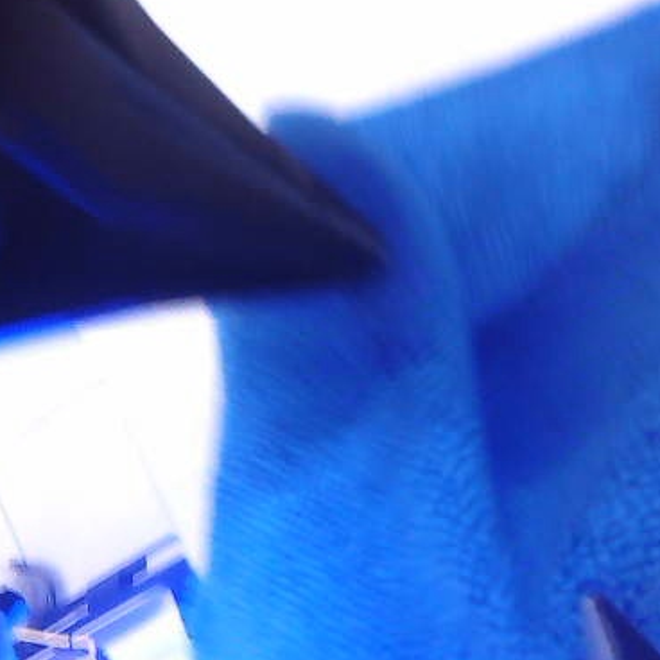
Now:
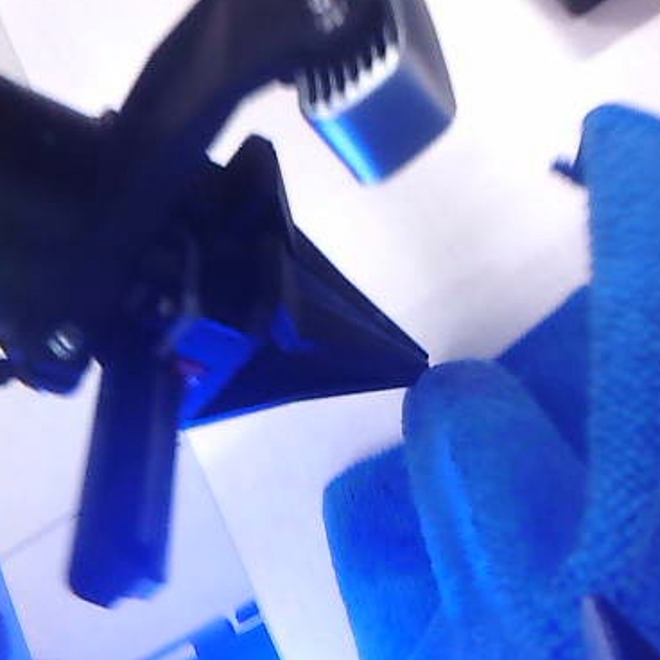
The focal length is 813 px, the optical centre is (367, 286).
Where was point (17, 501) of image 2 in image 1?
[4, 395]
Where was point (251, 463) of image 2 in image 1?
[160, 357]
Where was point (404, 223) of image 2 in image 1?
[351, 13]
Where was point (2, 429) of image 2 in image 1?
out of view
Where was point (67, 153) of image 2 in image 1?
out of view
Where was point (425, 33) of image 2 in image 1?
out of view
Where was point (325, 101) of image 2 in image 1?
out of view
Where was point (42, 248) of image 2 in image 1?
out of view
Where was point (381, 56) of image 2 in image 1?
out of view
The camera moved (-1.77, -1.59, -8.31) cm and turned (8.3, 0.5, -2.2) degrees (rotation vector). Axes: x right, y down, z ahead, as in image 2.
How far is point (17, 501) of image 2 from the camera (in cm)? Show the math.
Match in image 1: (4, 395)
Lens distortion: small
With the camera's turn undone = (4, 395) rotated by (-8.3, -0.5, 2.2) degrees = (-22, 504)
Disparity in x = -22 - 17 = -39 px
Pixels from centre = -22 - 367 = -389 px
Depth = (focal length * move right - pixels from centre * move ahead) / disparity = (813 * (-1.77) - (-389) * (-8.31)) / (-39) = (-1439.01 - 3232.59) / (-39) = -4671.6 / (-39) = 119.8 cm
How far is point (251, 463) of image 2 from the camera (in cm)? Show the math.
Match in image 1: (160, 357)
Lens distortion: small
With the camera's turn undone = (160, 357) rotated by (-8.3, -0.5, 2.2) degrees = (143, 470)
Disparity in x = 143 - 251 = -108 px
Pixels from centre = 143 - 367 = -224 px
Depth = (focal length * move right - pixels from centre * move ahead) / disparity = (813 * (-1.77) - (-224) * (-8.31)) / (-108) = (-1439.01 - 1861.44) / (-108) = -3300.45 / (-108) = 30.6 cm
